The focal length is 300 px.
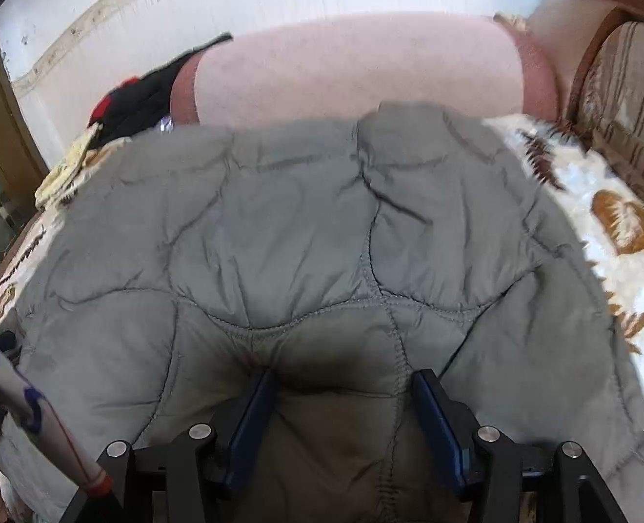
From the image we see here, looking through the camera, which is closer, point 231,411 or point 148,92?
point 231,411

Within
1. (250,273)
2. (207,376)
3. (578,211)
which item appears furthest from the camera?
(578,211)

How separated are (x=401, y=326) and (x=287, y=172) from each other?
115 millimetres

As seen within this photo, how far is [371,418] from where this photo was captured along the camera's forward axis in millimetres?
104

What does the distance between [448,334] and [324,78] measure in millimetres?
507

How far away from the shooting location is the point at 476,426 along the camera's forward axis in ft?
0.219

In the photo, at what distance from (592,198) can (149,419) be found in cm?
46.9

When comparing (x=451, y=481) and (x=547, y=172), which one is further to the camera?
(x=547, y=172)

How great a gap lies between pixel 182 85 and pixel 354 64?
1.238 ft

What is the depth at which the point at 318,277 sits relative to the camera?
0.141m

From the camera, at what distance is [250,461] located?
68mm

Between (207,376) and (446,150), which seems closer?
(207,376)

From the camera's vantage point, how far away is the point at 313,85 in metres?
0.479

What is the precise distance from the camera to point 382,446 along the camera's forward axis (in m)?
0.096

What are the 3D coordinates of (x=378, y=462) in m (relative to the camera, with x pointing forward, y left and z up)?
(0.093, -0.020, -0.075)

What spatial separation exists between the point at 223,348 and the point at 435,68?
0.546 meters

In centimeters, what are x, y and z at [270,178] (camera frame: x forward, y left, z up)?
(18.1, 3.2, 5.2)

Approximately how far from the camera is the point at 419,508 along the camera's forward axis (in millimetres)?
76

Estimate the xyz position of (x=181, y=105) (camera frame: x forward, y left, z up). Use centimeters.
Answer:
(54.0, 30.7, 34.8)

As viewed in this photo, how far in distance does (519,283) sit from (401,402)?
0.082 m

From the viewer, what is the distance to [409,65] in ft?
1.426

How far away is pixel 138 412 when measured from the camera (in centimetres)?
11.5

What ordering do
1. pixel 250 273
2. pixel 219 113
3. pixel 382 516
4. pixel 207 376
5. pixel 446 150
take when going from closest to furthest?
pixel 382 516 < pixel 207 376 < pixel 250 273 < pixel 446 150 < pixel 219 113
